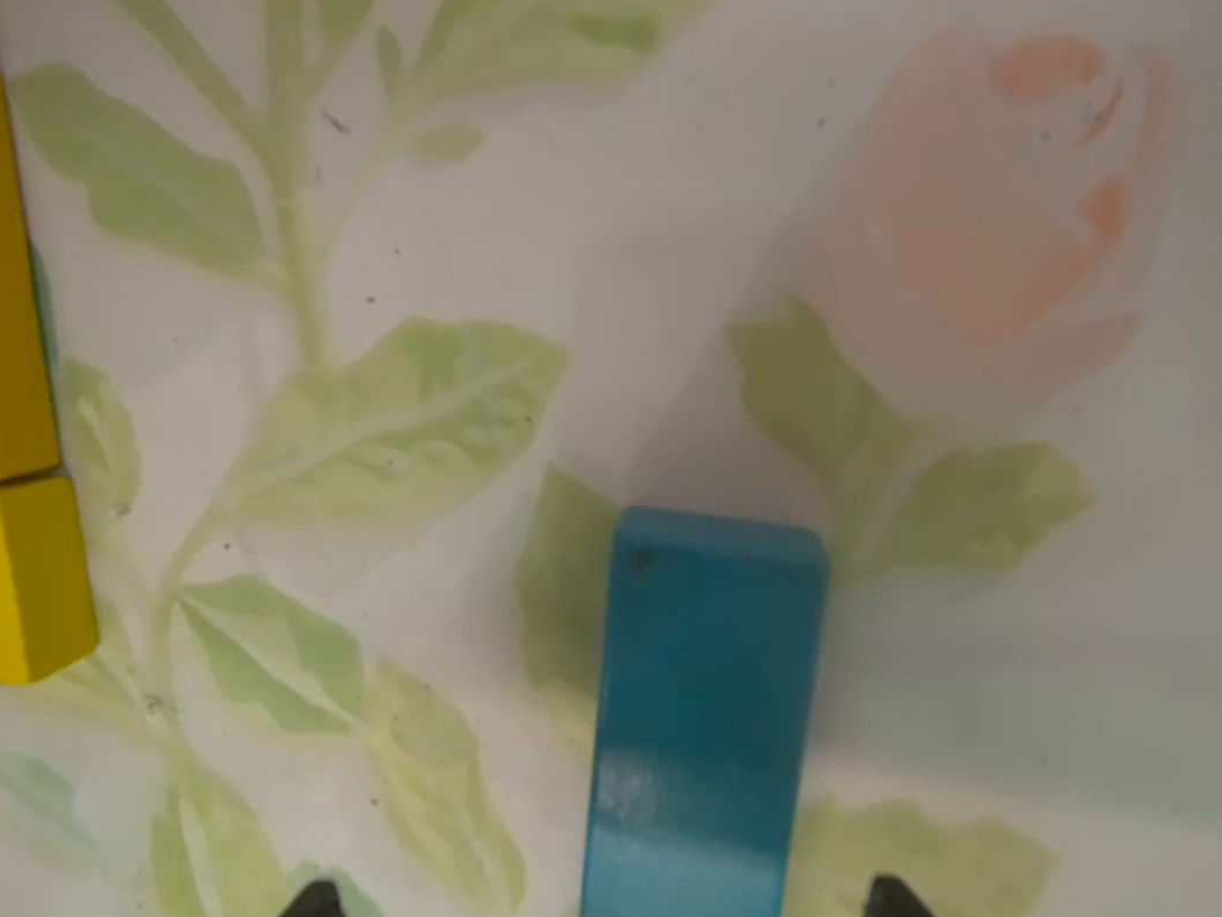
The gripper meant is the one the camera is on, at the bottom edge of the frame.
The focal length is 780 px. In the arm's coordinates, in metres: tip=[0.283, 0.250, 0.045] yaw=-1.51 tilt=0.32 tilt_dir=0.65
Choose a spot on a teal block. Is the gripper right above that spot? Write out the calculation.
Teal block: at (696, 795)
Going straight down, the gripper lands at: (627, 819)
Error right in the image ≈ 0.009 m
Error up in the image ≈ 0.003 m
Image right, in the arm's axes = (cos(yaw), sin(yaw)) = (cos(-1.51), sin(-1.51)) = (0.061, -0.998)
Image up, in the arm's axes = (-sin(yaw), cos(yaw)) = (0.998, 0.061)
Move = error right * image right + error up * image up = 0.009 * (0.061, -0.998) + 0.003 * (0.998, 0.061) = (0.004, -0.009) m
Target = tip + move = (0.283, 0.250) + (0.004, -0.009) = (0.287, 0.241) m
Distance to move = sqrt(0.004^2 + (-0.009)^2) = 0.010 m
Lined up (within 0.02 m)? 0.010 < 0.02, so yes
